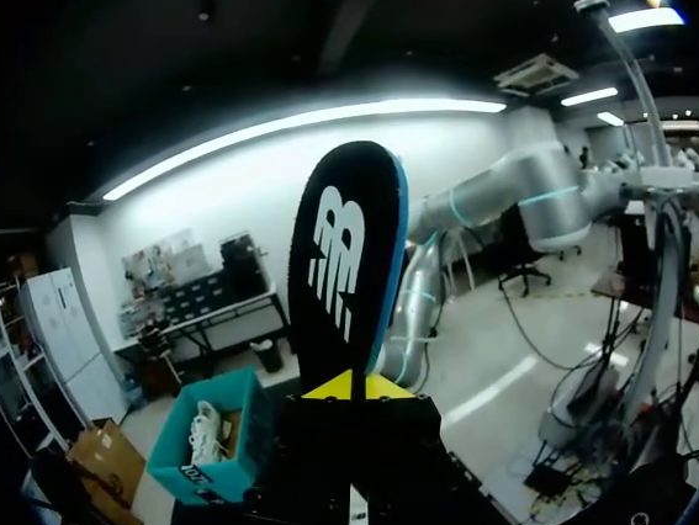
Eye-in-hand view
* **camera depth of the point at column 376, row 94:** 272 cm
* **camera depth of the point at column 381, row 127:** 323 cm
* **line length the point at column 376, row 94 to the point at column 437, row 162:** 133 cm
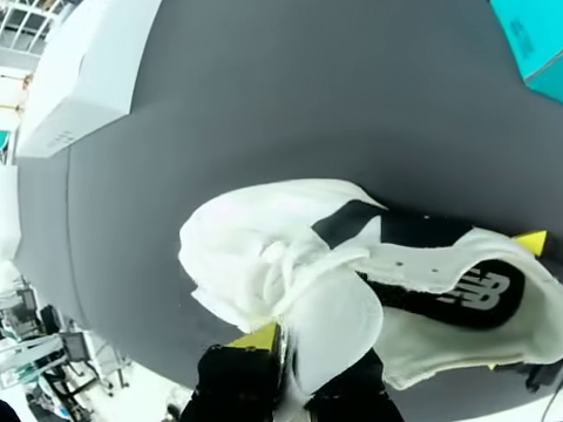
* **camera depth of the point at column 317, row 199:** 16 cm
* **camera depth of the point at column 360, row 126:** 19 cm
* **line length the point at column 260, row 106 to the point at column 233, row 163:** 6 cm
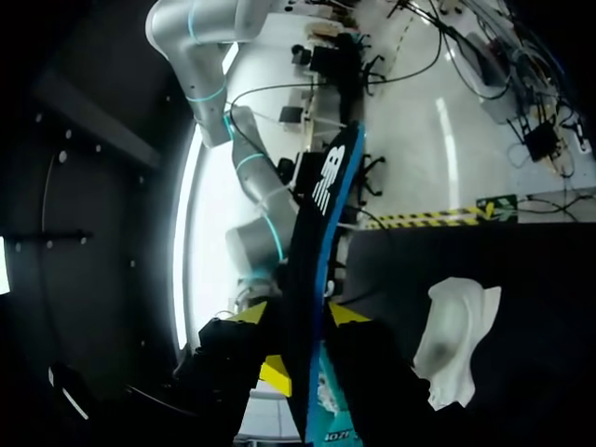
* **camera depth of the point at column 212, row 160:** 295 cm
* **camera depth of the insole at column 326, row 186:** 13 cm
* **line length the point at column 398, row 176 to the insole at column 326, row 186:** 185 cm
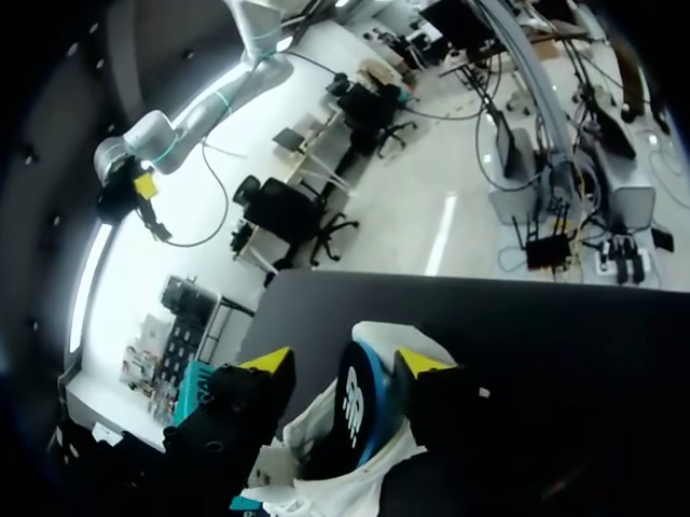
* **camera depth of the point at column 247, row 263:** 274 cm
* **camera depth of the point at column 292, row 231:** 195 cm
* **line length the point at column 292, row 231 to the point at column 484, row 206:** 152 cm
